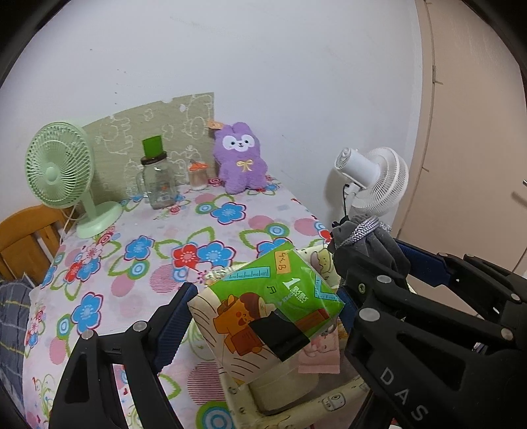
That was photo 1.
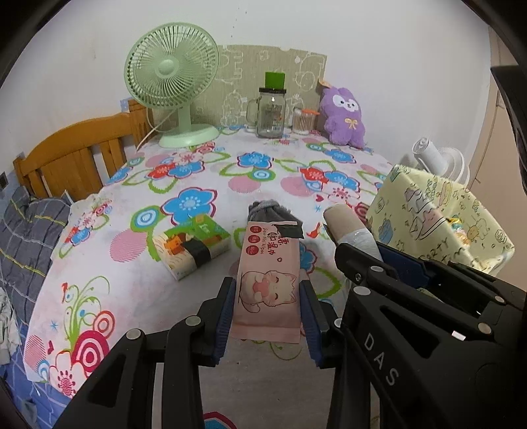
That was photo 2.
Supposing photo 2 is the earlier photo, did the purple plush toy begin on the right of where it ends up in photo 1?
Yes.

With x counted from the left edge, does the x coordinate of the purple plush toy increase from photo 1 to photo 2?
Yes.

